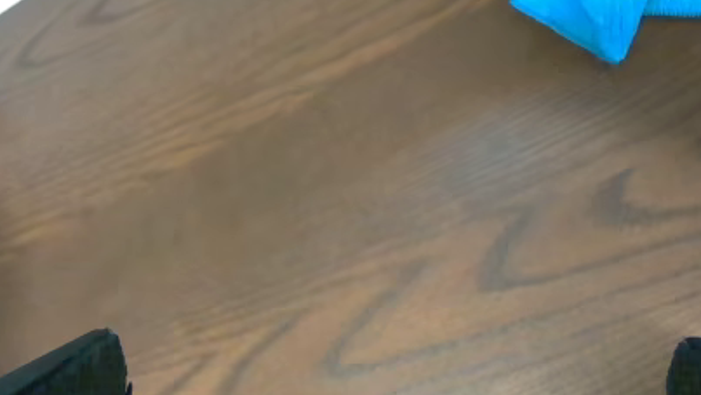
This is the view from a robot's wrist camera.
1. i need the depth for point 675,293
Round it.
34 centimeters.
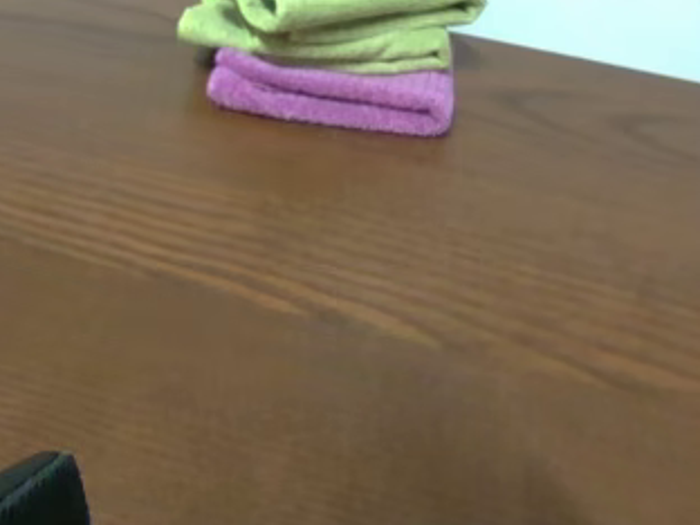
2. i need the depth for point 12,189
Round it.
39 centimeters.
